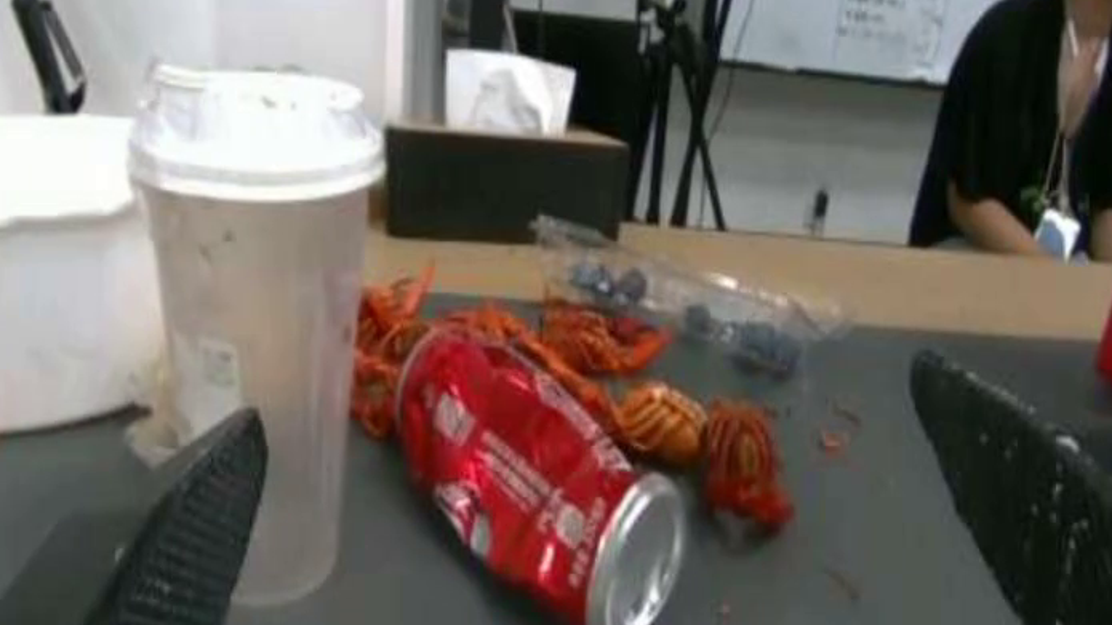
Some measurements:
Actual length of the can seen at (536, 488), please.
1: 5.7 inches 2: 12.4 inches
1

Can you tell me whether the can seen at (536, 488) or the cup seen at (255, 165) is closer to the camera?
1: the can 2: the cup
2

